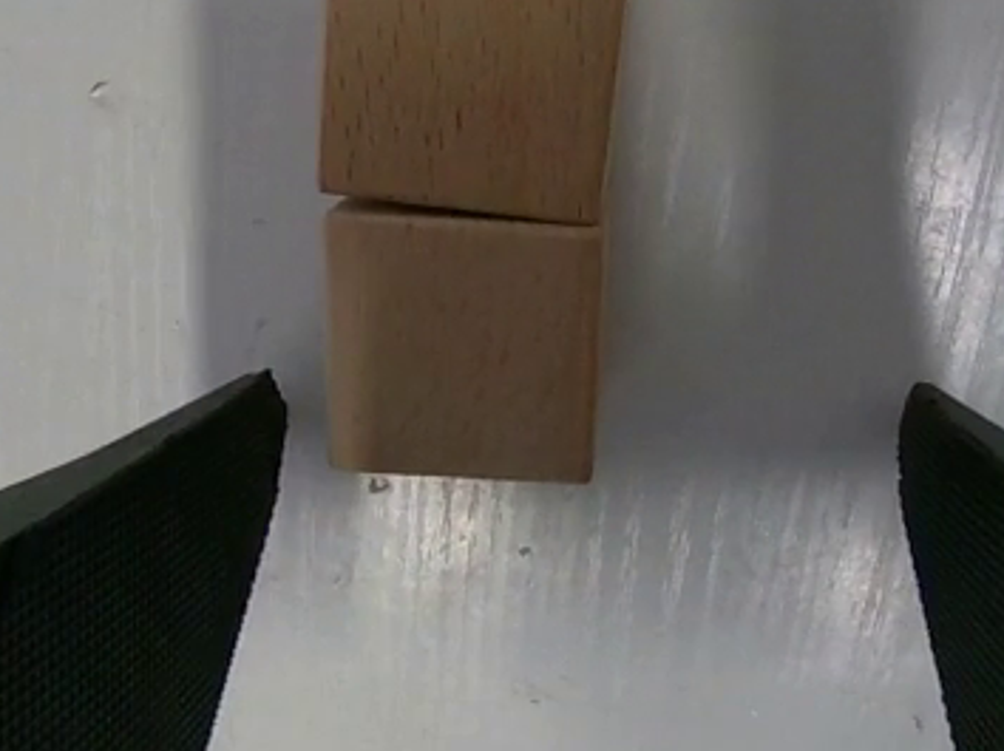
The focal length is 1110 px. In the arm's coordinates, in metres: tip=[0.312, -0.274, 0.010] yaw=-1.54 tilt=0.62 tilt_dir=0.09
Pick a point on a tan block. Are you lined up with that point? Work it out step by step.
Tan block: at (469, 191)
Going straight down, the gripper lands at: (584, 402)
Gap right in the image: about -0.009 m
Gap up in the image: about 0.033 m
Image right, in the arm's axes = (cos(yaw), sin(yaw)) = (cos(-1.54), sin(-1.54)) = (0.031, -1.000)
Image up, in the arm's axes = (-sin(yaw), cos(yaw)) = (1.000, 0.031)
Move = gap right * image right + gap up * image up = -0.009 * (0.031, -1.000) + 0.033 * (1.000, 0.031) = (0.033, 0.010) m
Goal = tip + move = (0.312, -0.274) + (0.033, 0.010) = (0.345, -0.264) m
Distance to move = sqrt(0.033^2 + 0.010^2) = 0.034 m
Lined up (within 0.02 m)? 0.034 >= 0.02, so no
